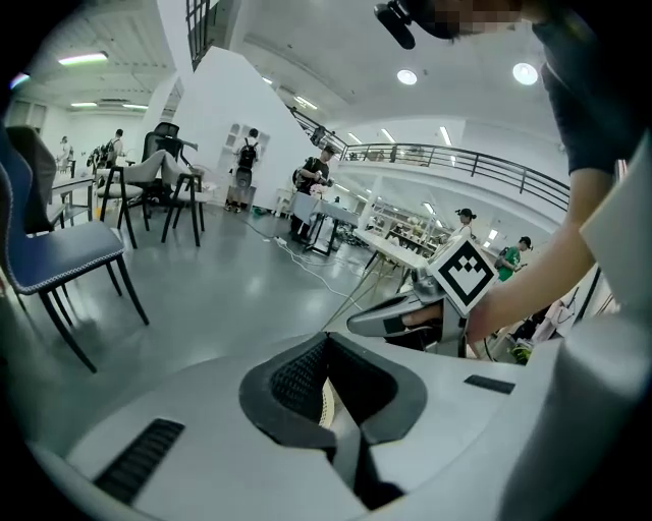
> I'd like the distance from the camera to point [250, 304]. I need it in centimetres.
approx. 93.6 centimetres
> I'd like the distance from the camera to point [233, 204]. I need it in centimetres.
approx. 308.2 centimetres
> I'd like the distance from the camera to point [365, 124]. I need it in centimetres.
approx. 646.2 centimetres
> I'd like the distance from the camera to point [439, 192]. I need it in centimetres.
approx. 396.0 centimetres
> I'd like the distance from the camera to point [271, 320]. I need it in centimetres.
approx. 89.8 centimetres
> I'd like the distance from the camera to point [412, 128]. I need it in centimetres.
approx. 533.2 centimetres
